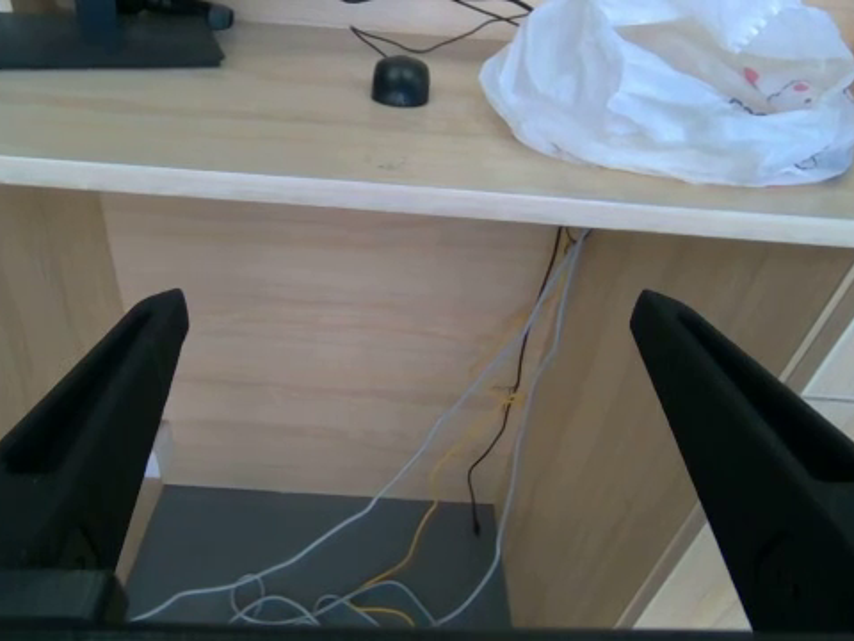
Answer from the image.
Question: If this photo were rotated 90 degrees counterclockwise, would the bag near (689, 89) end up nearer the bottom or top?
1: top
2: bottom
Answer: 1

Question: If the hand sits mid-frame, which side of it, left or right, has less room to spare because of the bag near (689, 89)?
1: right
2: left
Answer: 1

